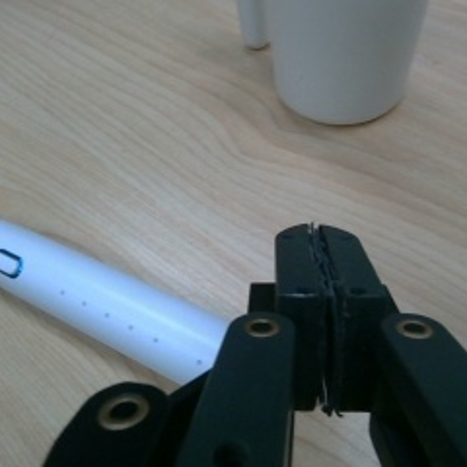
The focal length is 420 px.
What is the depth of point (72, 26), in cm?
29.0
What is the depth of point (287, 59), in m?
0.197
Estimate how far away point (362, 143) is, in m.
0.208
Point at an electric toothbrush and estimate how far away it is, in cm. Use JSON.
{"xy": [162, 331], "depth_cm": 13.3}
